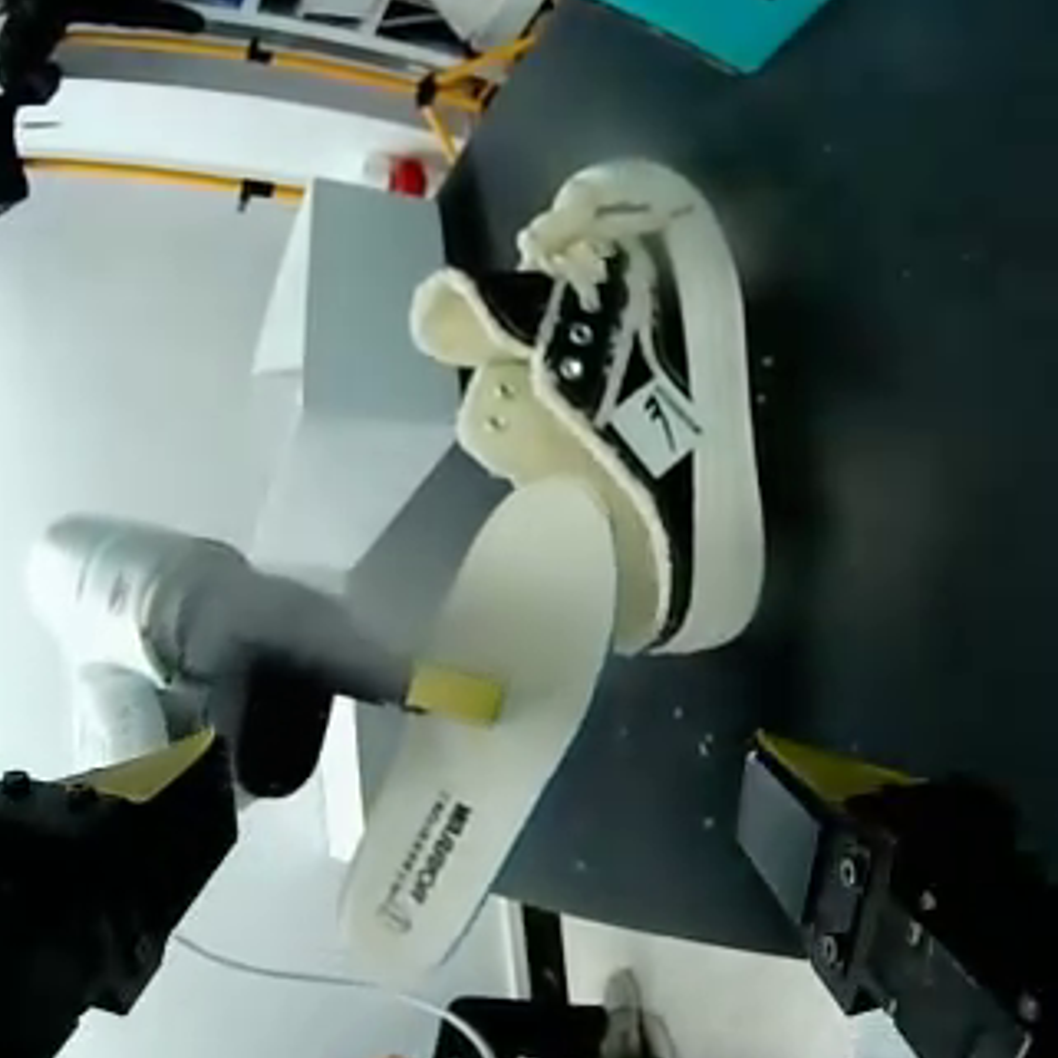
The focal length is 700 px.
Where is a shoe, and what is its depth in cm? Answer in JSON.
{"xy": [601, 351], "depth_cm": 28.4}
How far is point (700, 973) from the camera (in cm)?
114.2
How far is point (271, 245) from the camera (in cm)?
199.6
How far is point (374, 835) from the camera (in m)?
0.294
